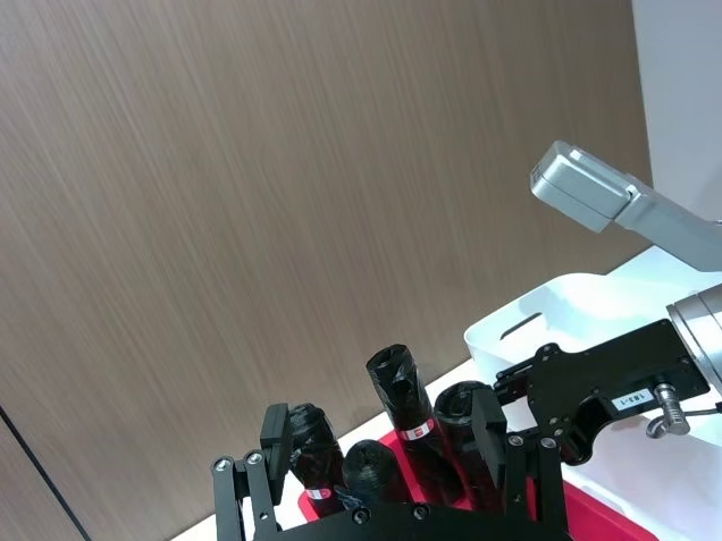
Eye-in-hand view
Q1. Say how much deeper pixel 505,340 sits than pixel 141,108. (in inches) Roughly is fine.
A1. Pixel 505,340 sits deeper in the scene than pixel 141,108, by 3in.

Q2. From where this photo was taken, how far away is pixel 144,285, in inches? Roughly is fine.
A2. The distance from the camera to pixel 144,285 is 19in.

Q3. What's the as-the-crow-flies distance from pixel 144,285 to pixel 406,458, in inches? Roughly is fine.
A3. Measured point to point, pixel 144,285 and pixel 406,458 are 13in apart.

